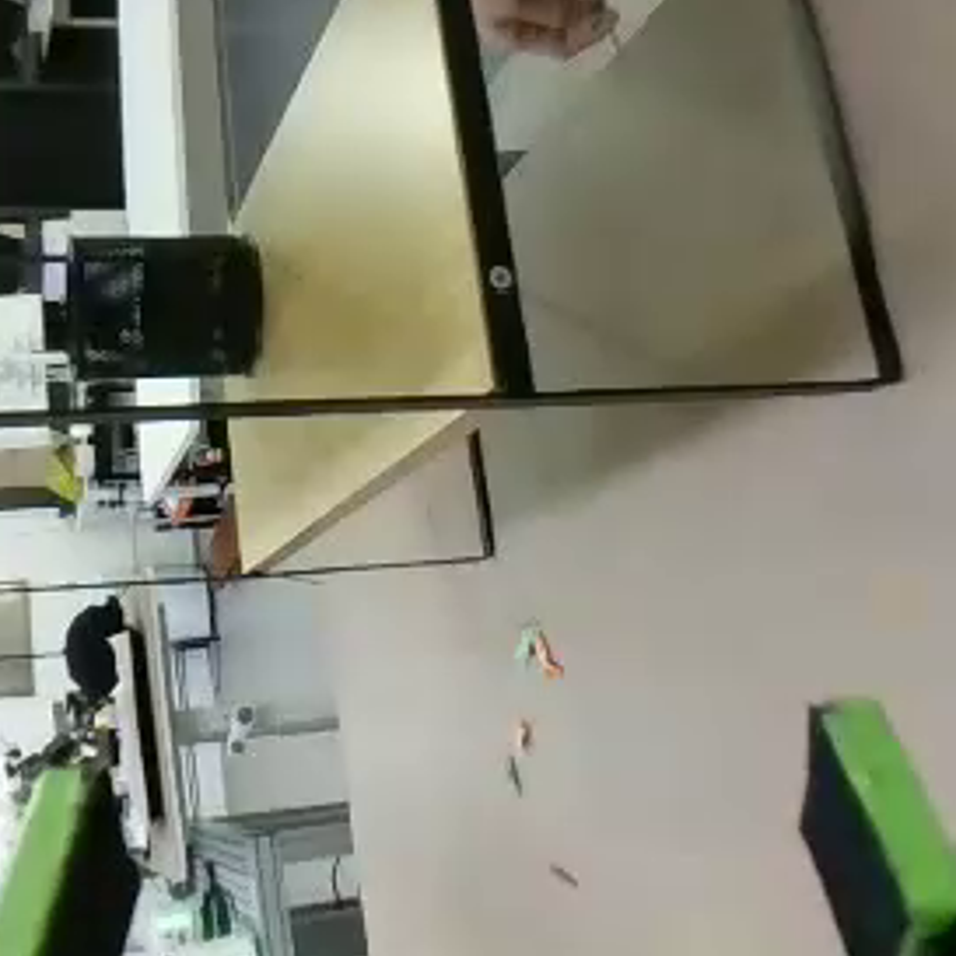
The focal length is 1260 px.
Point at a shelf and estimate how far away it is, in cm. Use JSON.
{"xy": [460, 176], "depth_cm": 40.6}
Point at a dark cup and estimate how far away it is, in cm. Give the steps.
Pixel: (152, 302)
Edge pixels: (155, 239), (155, 376)
Size in pixels = 376 - 239 = 137 px
Actual size ≈ 7.5 cm
Distance from the camera = focal length × actual size / size in pixels = 1260 × 7.5 / 137 = 69.0 cm
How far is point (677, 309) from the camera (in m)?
0.588
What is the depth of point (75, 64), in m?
6.465
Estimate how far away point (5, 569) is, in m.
6.389
